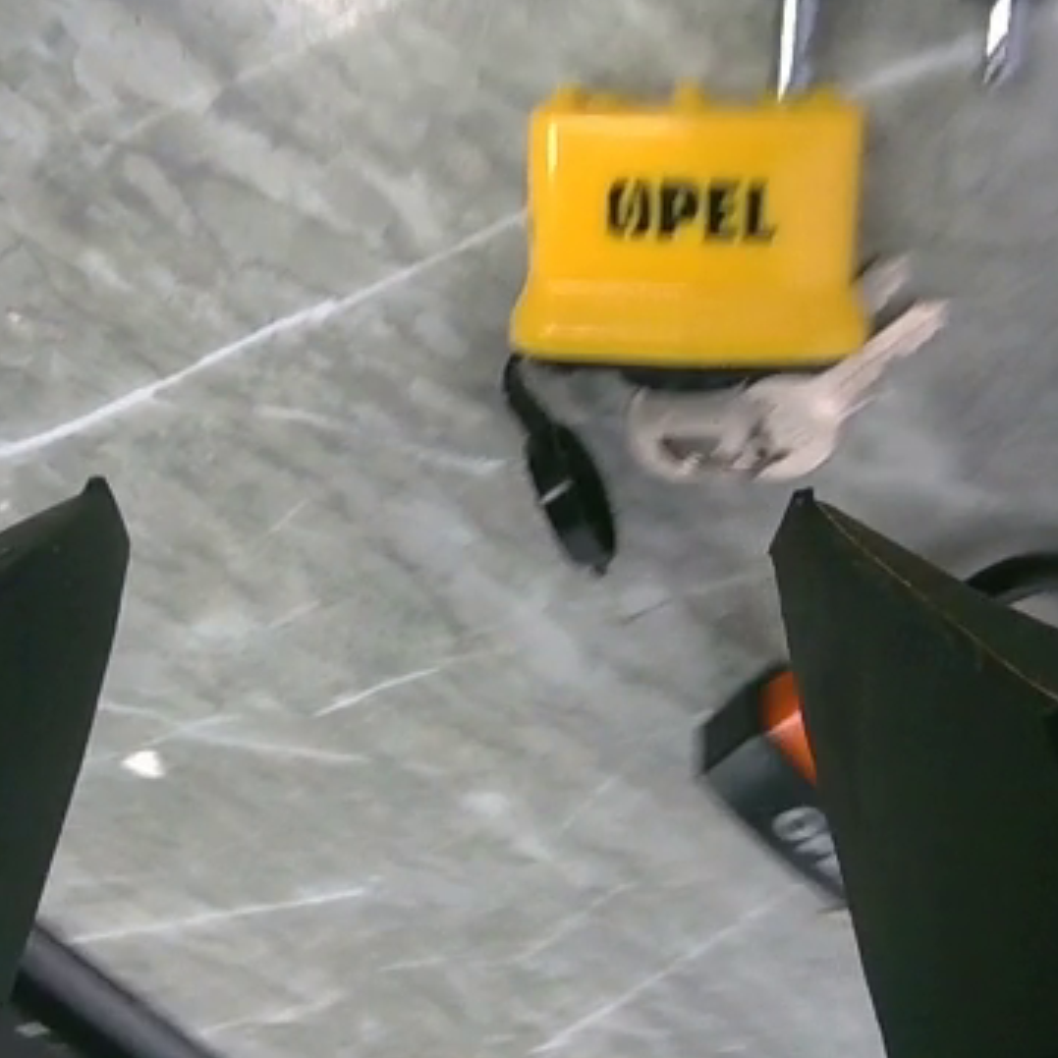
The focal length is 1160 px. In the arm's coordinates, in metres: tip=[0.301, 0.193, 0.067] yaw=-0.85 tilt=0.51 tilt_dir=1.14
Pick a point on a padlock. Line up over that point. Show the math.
Padlock: pixel (694, 219)
Where the gripper would land: (525, 369)
Gap right in the picture: about 0.027 m
Gap up in the picture: about 0.035 m
Picture right, in the arm's axes = (cos(yaw), sin(yaw)) = (cos(-0.85), sin(-0.85)) = (0.660, -0.751)
Picture up, in the arm's axes = (-sin(yaw), cos(yaw)) = (0.751, 0.660)
Move = gap right * picture right + gap up * picture up = 0.027 * (0.660, -0.751) + 0.035 * (0.751, 0.660) = (0.044, 0.003) m
Goal = tip + move = (0.301, 0.193) + (0.044, 0.003) = (0.345, 0.196) m
Distance to move = sqrt(0.044^2 + 0.003^2) = 0.044 m
Lined up already (within 0.02 m)? 0.044 >= 0.02, so no
